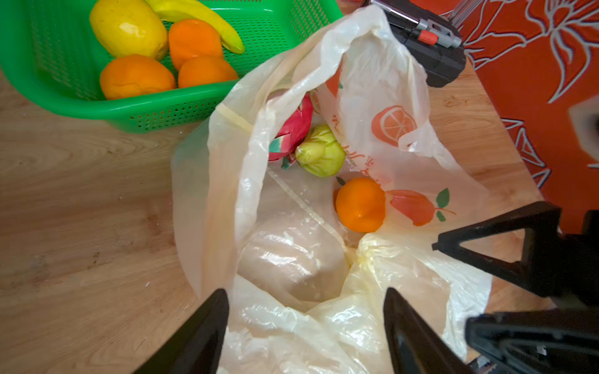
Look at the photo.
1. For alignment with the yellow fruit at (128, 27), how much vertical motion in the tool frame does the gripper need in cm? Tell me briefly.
Roughly 12.6 centimeters up.
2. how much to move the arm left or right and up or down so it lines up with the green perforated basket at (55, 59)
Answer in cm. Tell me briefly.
The offset is 25.4 centimeters left and 9.5 centimeters up.
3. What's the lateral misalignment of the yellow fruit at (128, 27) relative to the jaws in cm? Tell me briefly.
20.4 centimeters left, more or less.
